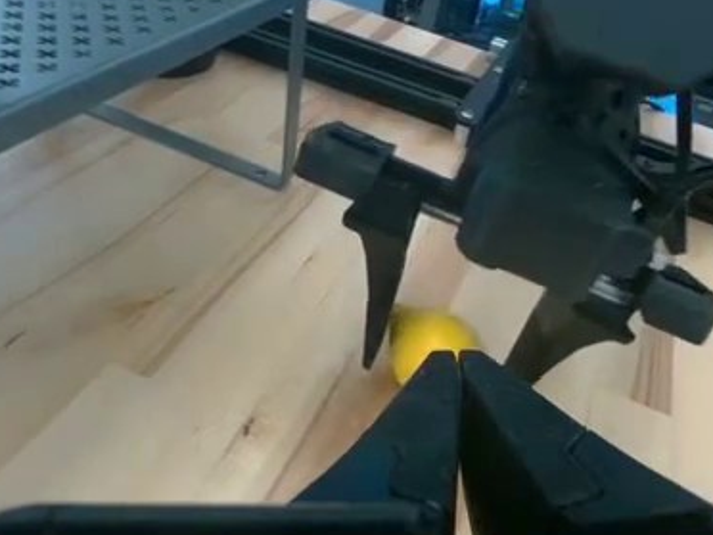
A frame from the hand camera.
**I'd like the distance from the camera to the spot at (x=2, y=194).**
0.376 metres.

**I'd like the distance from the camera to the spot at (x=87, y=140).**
0.428 metres.

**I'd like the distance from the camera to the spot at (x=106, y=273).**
0.340 metres.

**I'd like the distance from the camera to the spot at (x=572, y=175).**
0.194 metres.

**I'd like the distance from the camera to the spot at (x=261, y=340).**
0.321 metres.

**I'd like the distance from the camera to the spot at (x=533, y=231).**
0.191 metres.

